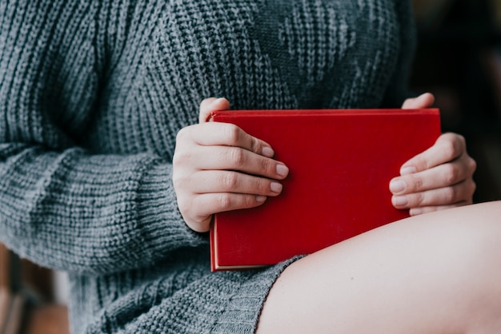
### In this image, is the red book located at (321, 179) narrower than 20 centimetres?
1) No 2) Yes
2

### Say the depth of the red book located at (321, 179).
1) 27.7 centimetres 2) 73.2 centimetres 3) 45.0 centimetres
2

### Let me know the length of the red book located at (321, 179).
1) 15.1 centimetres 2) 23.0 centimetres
2

